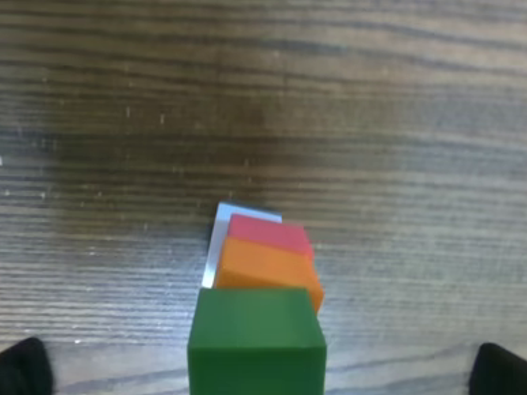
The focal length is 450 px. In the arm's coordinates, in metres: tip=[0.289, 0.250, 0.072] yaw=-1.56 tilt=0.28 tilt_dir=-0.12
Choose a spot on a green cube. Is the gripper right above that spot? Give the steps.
Green cube: at (256, 372)
Going straight down, the gripper lands at: (259, 364)
Gap right in the image ≈ -0.001 m
Gap up in the image ≈ 0.004 m
Image right, in the arm's axes = (cos(yaw), sin(yaw)) = (cos(-1.56), sin(-1.56)) = (0.011, -1.000)
Image up, in the arm's axes = (-sin(yaw), cos(yaw)) = (1.000, 0.011)
Move = gap right × image right + gap up × image up = -0.001 × (0.011, -1.000) + 0.004 × (1.000, 0.011) = (0.004, 0.001) m
Target = tip + move = (0.289, 0.250) + (0.004, 0.001) = (0.293, 0.251) m
Length of the move = √(0.004² + 0.001²) = 0.004 m
Lined up (within 0.02 m)? 0.004 < 0.02, so yes
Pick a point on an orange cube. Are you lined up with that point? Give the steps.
Orange cube: at (263, 267)
Going straight down, the gripper lands at: (259, 364)
Gap right in the image ≈ 0.001 m
Gap up in the image ≈ 0.015 m
Image right, in the arm's axes = (cos(yaw), sin(yaw)) = (cos(-1.56), sin(-1.56)) = (0.011, -1.000)
Image up, in the arm's axes = (-sin(yaw), cos(yaw)) = (1.000, 0.011)
Move = gap right × image right + gap up × image up = 0.001 × (0.011, -1.000) + 0.015 × (1.000, 0.011) = (0.015, -0.001) m
Target = tip + move = (0.289, 0.250) + (0.015, -0.001) = (0.304, 0.249) m
Length of the move = √(0.015² + (-0.001)²) = 0.015 m
Lined up (within 0.02 m)? 0.015 < 0.02, so yes
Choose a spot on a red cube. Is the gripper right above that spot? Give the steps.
Red cube: at (268, 228)
Going straight down, the gripper lands at: (259, 364)
Gap right in the image ≈ 0.004 m
Gap up in the image ≈ 0.018 m
Image right, in the arm's axes = (cos(yaw), sin(yaw)) = (cos(-1.56), sin(-1.56)) = (0.011, -1.000)
Image up, in the arm's axes = (-sin(yaw), cos(yaw)) = (1.000, 0.011)
Move = gap right × image right + gap up × image up = 0.004 × (0.011, -1.000) + 0.018 × (1.000, 0.011) = (0.018, -0.004) m
Target = tip + move = (0.289, 0.250) + (0.018, -0.004) = (0.307, 0.246) m
Length of the move = √(0.018² + (-0.004)²) = 0.018 m
Lined up (within 0.02 m)? 0.018 < 0.02, so yes
